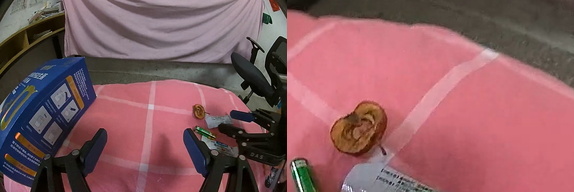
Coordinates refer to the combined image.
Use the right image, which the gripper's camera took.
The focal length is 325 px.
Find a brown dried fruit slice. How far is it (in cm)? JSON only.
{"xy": [359, 135], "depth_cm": 15.2}
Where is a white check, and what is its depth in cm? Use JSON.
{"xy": [498, 109], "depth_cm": 16.7}
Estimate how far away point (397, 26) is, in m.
0.226
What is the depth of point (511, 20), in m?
1.026
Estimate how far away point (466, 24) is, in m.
1.089
